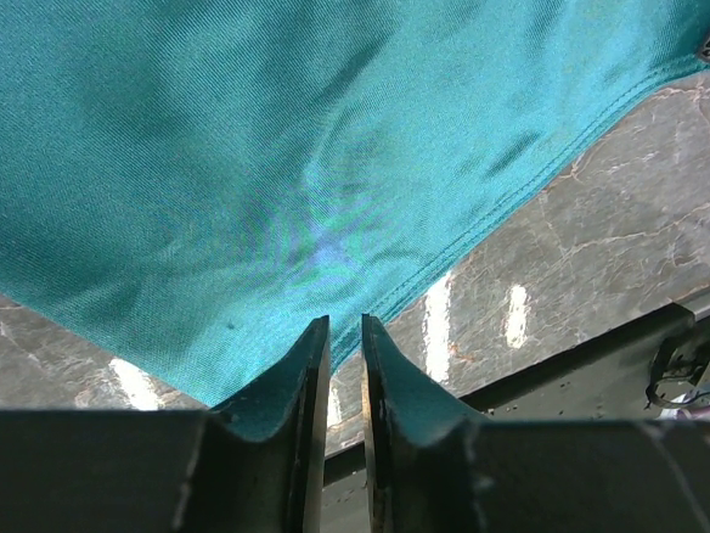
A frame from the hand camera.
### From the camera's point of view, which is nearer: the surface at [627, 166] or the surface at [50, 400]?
The surface at [50, 400]

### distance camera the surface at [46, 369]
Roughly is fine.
~6 in

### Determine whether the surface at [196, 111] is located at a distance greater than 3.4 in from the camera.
Yes

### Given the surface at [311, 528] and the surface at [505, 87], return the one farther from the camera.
The surface at [505, 87]

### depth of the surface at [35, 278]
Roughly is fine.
~5 in

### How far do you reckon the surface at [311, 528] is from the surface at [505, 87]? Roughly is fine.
~6 in

